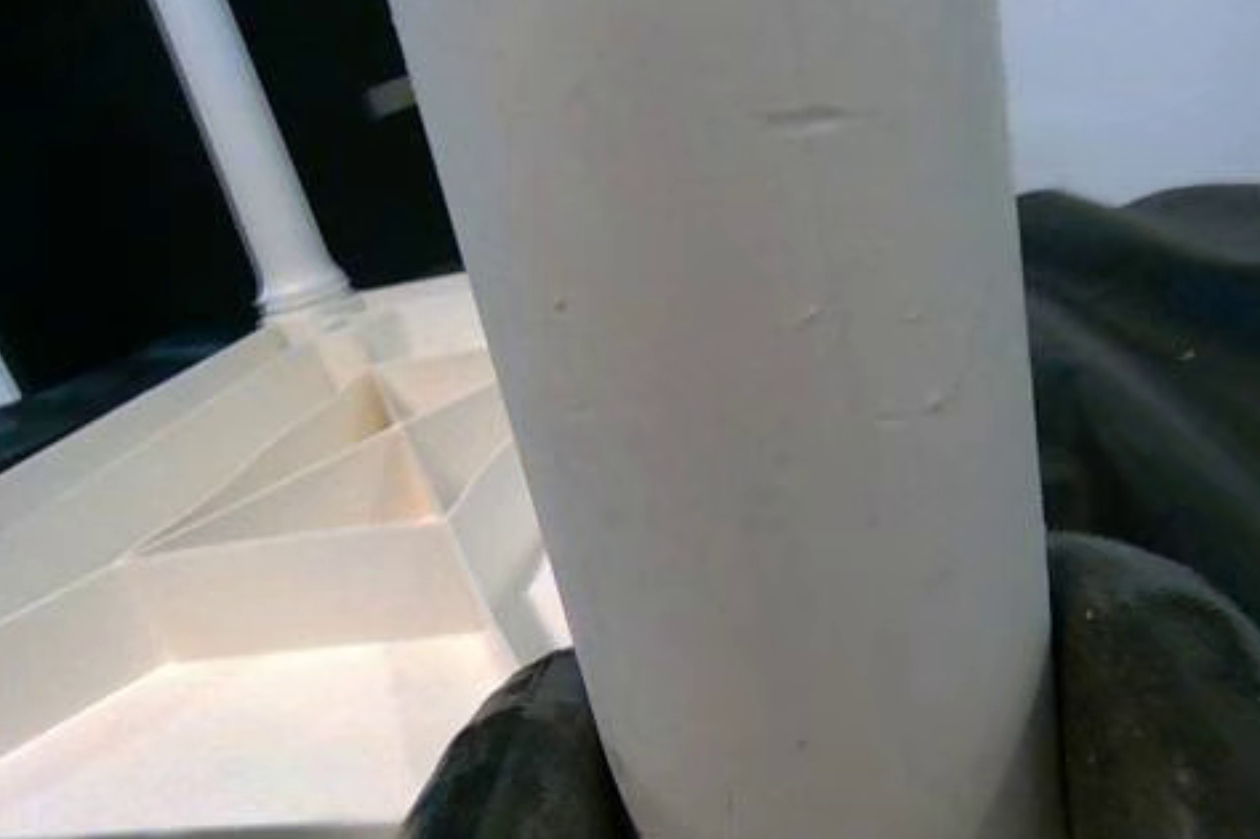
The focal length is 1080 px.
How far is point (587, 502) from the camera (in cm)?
6.7
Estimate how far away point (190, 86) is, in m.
0.565
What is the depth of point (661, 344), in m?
0.061
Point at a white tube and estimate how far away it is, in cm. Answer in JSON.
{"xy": [715, 102], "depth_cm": 5.7}
